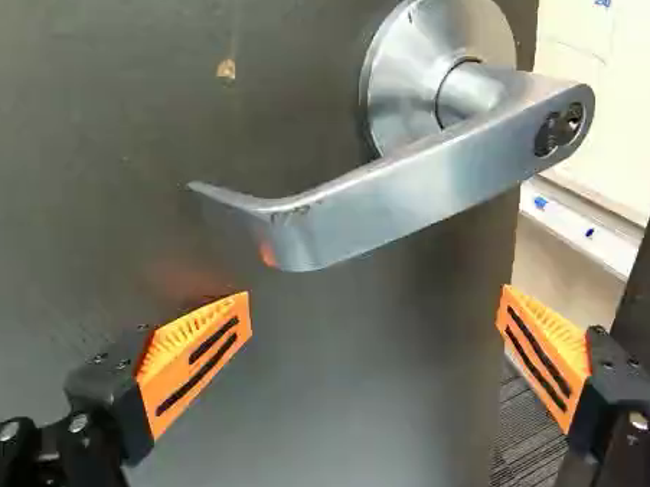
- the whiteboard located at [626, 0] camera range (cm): 38.5
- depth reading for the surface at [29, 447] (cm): 10.7
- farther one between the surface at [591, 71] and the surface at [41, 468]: surface at [591, 71]
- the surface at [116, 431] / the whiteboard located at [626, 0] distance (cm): 64.9
